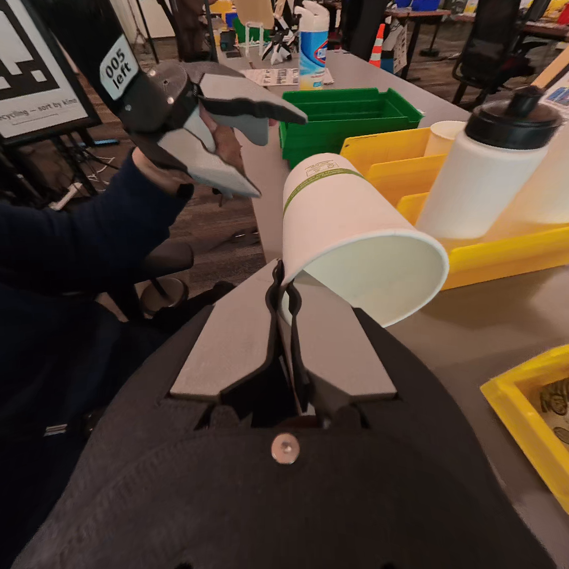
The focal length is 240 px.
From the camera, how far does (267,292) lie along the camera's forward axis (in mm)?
104

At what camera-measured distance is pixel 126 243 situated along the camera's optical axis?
36.3 centimetres

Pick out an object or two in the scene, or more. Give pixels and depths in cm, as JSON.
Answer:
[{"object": "white paper cup", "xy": [338, 221], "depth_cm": 11.1}, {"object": "grey table", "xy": [468, 335], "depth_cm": 30.2}, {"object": "green bin", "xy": [338, 132], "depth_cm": 50.0}]

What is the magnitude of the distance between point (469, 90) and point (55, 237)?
4.852m

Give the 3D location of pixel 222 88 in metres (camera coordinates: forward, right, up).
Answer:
(0.206, -0.054, 0.169)

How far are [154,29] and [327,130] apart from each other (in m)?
6.856

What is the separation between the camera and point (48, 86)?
59.9cm

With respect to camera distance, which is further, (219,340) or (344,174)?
(344,174)

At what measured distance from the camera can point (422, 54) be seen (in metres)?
4.695

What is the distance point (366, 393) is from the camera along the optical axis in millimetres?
65

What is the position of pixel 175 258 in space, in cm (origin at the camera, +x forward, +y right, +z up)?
(48.7, -22.1, 5.3)

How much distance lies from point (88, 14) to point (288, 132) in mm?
383

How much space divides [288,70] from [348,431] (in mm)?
1575

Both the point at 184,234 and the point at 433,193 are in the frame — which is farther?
the point at 184,234

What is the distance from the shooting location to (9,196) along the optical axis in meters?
1.693

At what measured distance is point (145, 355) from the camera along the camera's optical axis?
34.6 centimetres

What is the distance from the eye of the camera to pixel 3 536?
0.625ft

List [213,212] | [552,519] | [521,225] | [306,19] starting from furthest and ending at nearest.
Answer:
[213,212]
[306,19]
[521,225]
[552,519]
